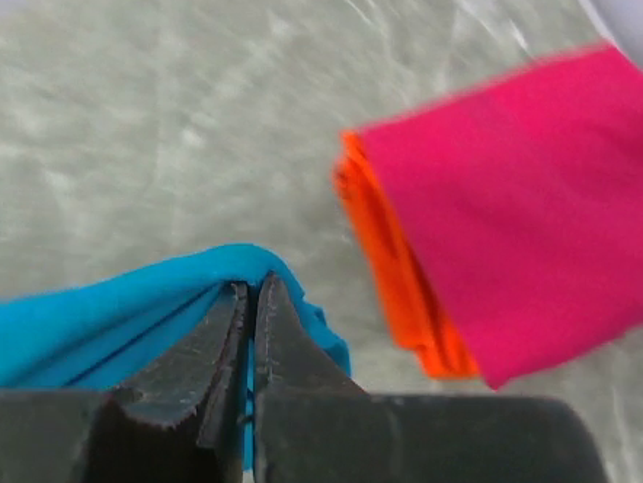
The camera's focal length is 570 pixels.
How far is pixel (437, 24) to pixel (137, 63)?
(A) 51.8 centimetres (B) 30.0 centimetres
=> B
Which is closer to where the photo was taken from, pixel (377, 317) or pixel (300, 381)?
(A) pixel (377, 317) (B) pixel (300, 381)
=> B
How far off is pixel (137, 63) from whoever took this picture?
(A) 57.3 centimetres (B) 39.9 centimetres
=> A
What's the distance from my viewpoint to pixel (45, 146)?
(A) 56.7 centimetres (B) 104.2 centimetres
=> A
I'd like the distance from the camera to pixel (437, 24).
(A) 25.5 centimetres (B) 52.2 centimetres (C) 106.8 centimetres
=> B
